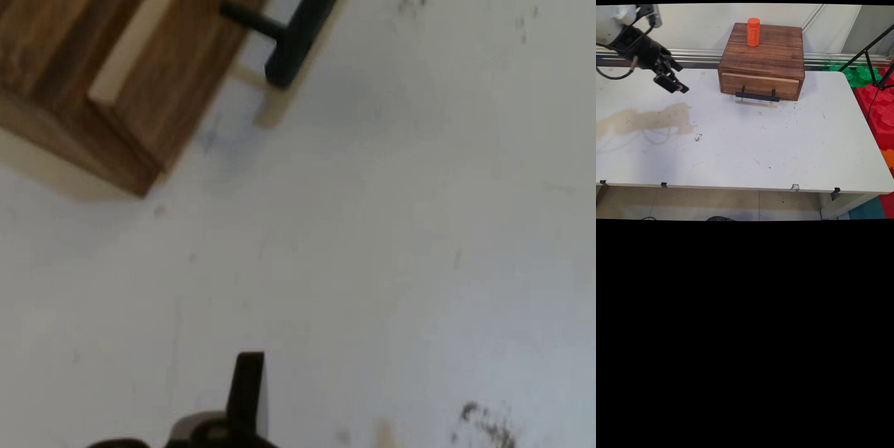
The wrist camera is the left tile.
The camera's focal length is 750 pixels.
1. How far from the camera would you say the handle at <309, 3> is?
43 cm
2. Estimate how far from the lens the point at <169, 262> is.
48 cm
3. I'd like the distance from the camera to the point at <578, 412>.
43 cm
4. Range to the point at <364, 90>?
49 cm
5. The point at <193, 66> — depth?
44 cm
